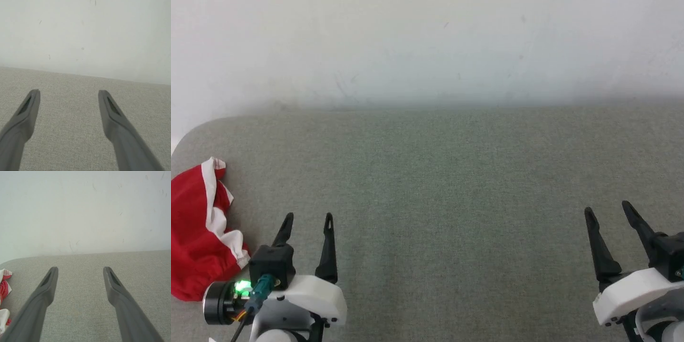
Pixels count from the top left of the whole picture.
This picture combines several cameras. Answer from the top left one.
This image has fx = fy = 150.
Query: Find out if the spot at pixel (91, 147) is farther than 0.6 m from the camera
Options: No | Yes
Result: No
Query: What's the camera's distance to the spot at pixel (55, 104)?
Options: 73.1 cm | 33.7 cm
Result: 33.7 cm
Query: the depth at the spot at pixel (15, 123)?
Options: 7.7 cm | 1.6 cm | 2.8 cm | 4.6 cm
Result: 7.7 cm
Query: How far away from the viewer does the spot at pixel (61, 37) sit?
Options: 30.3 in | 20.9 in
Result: 20.9 in
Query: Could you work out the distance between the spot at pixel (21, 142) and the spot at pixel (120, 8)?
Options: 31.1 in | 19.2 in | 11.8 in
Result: 19.2 in
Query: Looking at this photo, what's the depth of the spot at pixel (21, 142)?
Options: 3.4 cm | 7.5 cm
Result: 7.5 cm
